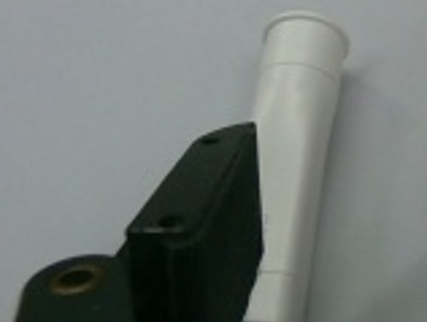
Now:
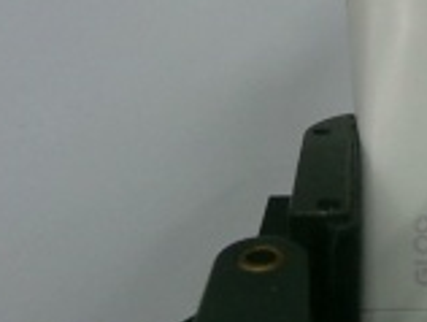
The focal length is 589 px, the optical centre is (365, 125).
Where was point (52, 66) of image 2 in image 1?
[89, 29]
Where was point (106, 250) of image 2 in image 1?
[135, 171]
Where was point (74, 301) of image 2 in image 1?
[109, 211]
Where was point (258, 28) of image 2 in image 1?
out of view
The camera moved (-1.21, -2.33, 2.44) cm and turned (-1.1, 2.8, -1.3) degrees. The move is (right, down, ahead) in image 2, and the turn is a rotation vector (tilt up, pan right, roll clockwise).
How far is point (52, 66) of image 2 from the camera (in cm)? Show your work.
Same point in image 1: (89, 29)
Lens distortion: small
Without the rotation = (89, 29) rotated by (1.1, -2.8, 1.3) degrees = (54, 8)
Shift in y = 8 - 66 = -58 px
Pixels from centre = 8 - 125 = -117 px
Depth = (focal length · move down - pixels from centre · move ahead) / shift = (589 · (-2.33) - (-117) · 2.44) / (-58) = (-1372.37 - (-285.48)) / (-58) = -1086.89 / (-58) = 18.7 cm
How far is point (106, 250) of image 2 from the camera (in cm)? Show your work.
Same point in image 1: (135, 171)
Lens distortion: small
Without the rotation = (135, 171) rotated by (1.1, -2.8, 1.3) degrees = (101, 155)
Shift in y = 155 - 250 = -95 px
Pixels from centre = 155 - 125 = 30 px
Depth = (focal length · move down - pixels from centre · move ahead) / shift = (589 · (-2.33) - 30 · 2.44) / (-95) = (-1372.37 - 73.2) / (-95) = -1445.57 / (-95) = 15.2 cm
